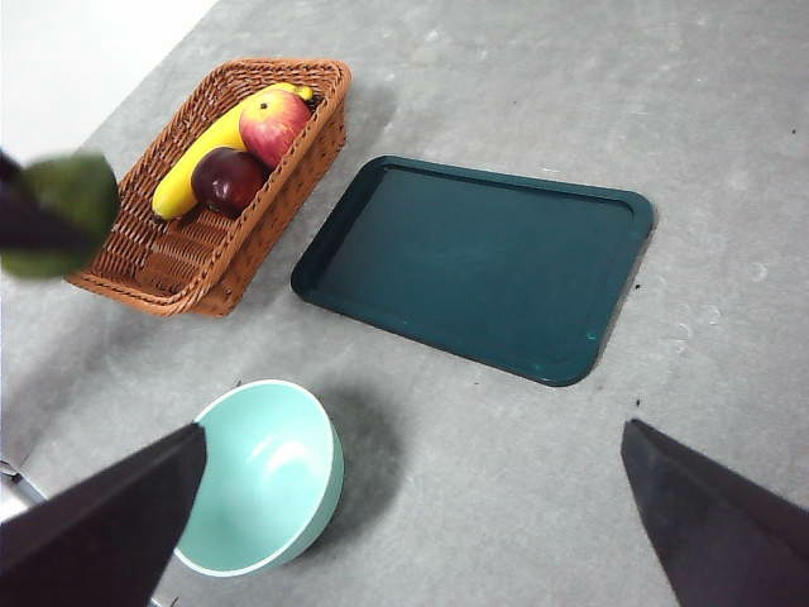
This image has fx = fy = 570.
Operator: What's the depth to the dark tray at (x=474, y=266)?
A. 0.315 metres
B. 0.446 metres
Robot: B
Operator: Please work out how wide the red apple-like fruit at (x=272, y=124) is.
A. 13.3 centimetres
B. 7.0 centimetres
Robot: B
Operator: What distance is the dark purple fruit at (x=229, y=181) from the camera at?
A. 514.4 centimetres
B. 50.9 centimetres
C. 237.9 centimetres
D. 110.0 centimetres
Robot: B
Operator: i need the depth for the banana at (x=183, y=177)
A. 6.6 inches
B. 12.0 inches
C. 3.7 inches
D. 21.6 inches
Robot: D
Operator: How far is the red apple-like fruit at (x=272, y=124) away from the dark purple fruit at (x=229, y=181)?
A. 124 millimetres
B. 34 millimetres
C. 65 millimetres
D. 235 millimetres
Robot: C
